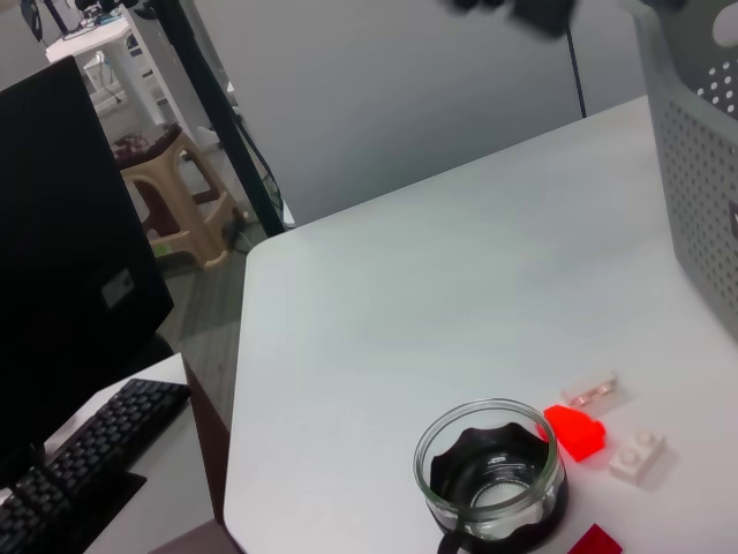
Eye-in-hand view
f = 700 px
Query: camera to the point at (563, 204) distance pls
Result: approx. 62.6 cm
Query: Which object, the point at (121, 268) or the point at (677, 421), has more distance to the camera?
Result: the point at (121, 268)
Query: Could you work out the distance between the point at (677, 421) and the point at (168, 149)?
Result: approx. 223.7 cm
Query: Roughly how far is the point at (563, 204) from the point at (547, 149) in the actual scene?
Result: approx. 12.1 cm
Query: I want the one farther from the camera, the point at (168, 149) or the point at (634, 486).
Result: the point at (168, 149)
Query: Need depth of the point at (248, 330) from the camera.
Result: approx. 63.9 cm
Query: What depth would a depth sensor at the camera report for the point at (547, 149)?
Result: approx. 72.5 cm
